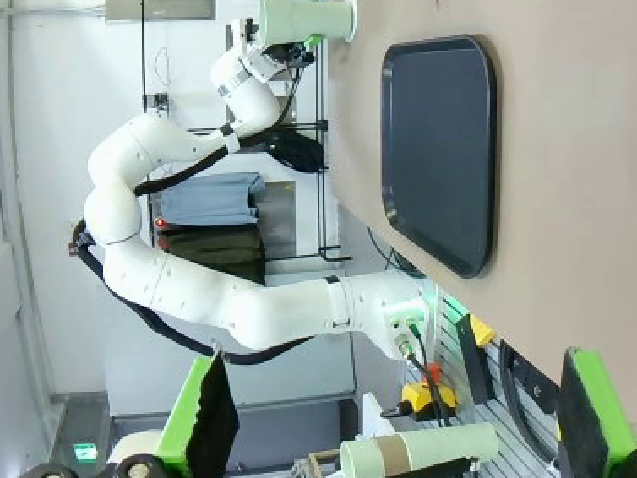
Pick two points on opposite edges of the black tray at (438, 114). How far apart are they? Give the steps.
Actual size ≈ 26.6 cm
Edges: (439, 39), (439, 259)
Size in pixels = 259 − 39 = 220 px
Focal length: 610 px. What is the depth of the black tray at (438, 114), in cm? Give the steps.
Depth = focal length × actual size / size in pixels = 610 × 26.6 / 220 = 73.8 cm
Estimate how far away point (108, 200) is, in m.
1.035
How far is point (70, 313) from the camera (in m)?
4.266
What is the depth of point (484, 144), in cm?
61.1
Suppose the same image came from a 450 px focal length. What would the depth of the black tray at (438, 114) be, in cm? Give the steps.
Depth = focal length × actual size / size in pixels = 450 × 26.6 / 220 = 54.4 cm
